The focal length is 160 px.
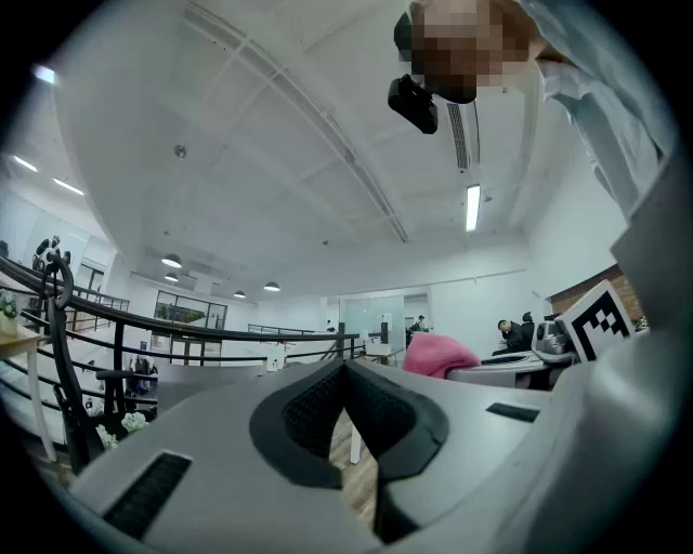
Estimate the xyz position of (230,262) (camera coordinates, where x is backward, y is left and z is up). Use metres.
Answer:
(-5.383, 4.369, 0.507)

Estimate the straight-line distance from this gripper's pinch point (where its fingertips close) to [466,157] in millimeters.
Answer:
2186

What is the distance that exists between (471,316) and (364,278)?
283.4 cm

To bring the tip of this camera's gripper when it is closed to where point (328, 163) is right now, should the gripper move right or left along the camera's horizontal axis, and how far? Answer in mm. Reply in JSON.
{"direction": "left", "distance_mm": 290}

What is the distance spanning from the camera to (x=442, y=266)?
139.75 inches

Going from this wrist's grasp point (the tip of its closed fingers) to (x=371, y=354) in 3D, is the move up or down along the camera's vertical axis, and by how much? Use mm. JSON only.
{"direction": "down", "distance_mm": 1104}

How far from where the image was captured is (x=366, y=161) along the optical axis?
2.026m

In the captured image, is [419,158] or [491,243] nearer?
[419,158]

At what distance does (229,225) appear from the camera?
3.617 m

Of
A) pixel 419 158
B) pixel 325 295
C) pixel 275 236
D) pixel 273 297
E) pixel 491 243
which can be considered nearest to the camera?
pixel 419 158

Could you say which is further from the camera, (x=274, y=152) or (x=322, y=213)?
(x=322, y=213)

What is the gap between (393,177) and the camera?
2.457 meters

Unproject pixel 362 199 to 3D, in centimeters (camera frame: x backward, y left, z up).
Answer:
(-311.2, -32.8, 154.7)

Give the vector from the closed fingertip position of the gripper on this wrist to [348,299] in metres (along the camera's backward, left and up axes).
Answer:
(-6.318, -0.076, -0.882)

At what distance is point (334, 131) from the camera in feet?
5.529

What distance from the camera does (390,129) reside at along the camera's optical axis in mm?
1676

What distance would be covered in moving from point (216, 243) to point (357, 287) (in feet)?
15.092

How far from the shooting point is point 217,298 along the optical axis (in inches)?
219.69

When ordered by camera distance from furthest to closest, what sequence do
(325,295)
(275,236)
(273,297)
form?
(273,297) > (325,295) > (275,236)

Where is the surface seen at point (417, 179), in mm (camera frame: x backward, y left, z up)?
(-2406, -1215, 1652)

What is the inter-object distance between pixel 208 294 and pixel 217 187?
4.589 metres

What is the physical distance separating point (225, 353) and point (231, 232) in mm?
6260

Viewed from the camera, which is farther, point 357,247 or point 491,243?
point 357,247

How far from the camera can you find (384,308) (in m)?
5.736

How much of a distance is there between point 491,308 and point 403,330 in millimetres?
2935

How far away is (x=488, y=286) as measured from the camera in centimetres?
302.5

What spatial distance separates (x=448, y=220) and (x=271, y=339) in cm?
407.6
